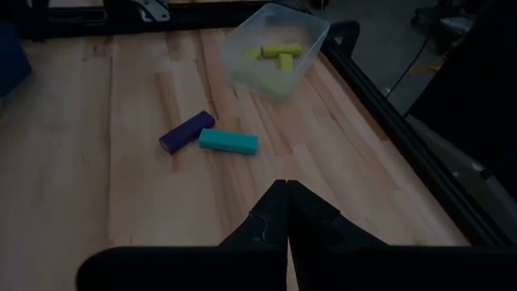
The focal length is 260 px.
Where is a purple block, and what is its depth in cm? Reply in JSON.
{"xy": [186, 132], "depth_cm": 34.2}
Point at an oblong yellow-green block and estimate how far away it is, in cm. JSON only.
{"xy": [271, 49], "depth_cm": 48.0}
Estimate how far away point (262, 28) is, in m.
0.507
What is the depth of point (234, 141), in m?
0.342
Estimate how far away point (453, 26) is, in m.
2.229
